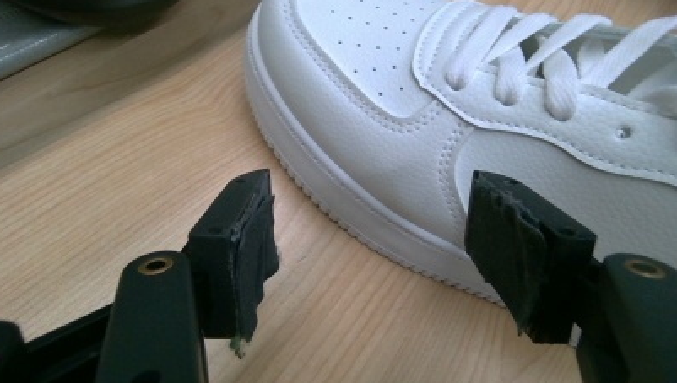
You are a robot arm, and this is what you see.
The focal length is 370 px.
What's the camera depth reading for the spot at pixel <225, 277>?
The spot at pixel <225, 277> has a depth from the camera of 7.2 cm.
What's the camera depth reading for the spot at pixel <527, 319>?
The spot at pixel <527, 319> has a depth from the camera of 7.5 cm.
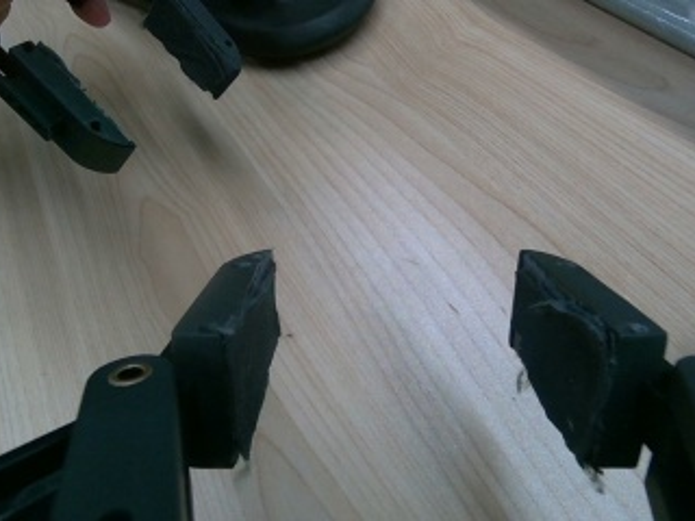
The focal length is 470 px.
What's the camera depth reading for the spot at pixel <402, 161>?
The spot at pixel <402, 161> has a depth from the camera of 20.9 cm.
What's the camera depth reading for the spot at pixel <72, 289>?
The spot at pixel <72, 289> has a depth from the camera of 20.4 cm.
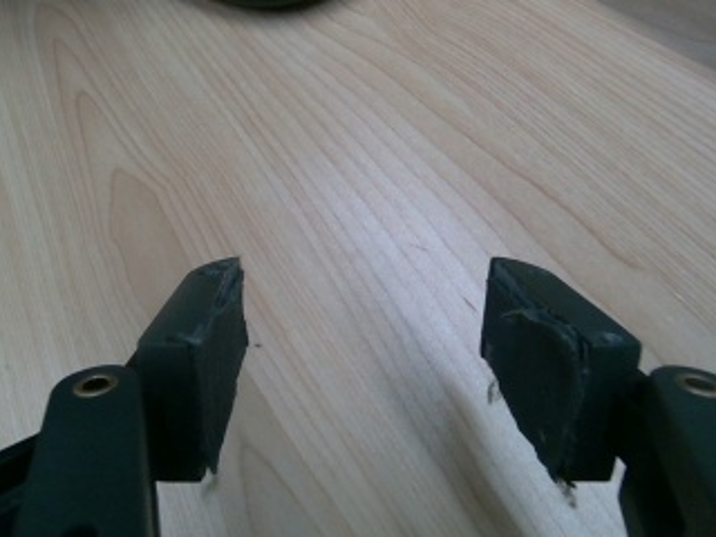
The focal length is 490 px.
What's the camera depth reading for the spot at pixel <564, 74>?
The spot at pixel <564, 74> has a depth from the camera of 19.0 cm.
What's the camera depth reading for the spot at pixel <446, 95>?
The spot at pixel <446, 95> has a depth from the camera of 19.2 cm.
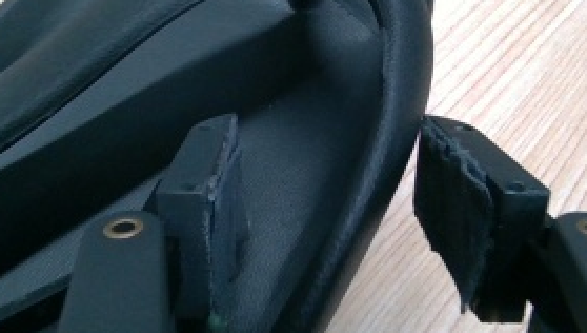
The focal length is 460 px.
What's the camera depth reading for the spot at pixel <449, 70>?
The spot at pixel <449, 70> has a depth from the camera of 16.5 cm.
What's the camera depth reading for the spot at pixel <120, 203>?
The spot at pixel <120, 203> has a depth from the camera of 11.4 cm.
